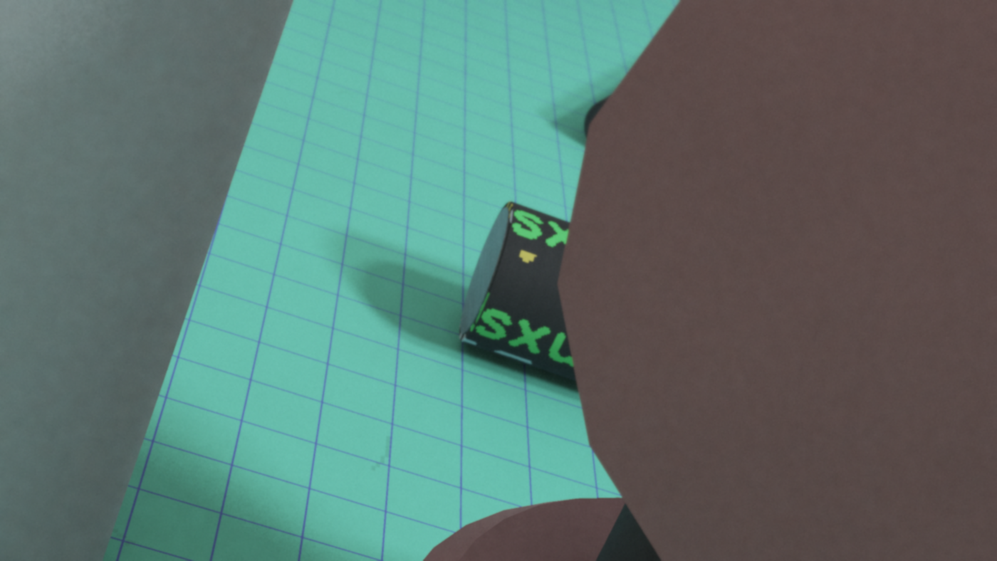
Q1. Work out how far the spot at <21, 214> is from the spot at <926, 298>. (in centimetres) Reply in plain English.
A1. Somewhere around 8 cm.

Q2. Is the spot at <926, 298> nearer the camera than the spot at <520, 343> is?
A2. yes

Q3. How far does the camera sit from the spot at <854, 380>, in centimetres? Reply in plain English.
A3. 13 cm from the camera.

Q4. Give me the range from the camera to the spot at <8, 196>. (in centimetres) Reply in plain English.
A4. Around 16 cm.

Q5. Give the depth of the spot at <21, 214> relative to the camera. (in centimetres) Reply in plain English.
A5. Roughly 16 cm.

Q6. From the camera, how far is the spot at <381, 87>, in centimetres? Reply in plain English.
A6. 38 cm, roughly.

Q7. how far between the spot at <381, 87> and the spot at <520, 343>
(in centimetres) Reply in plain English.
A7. Around 12 cm, point to point.

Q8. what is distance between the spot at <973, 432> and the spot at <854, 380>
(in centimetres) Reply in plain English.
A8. Straight line: 1 cm.

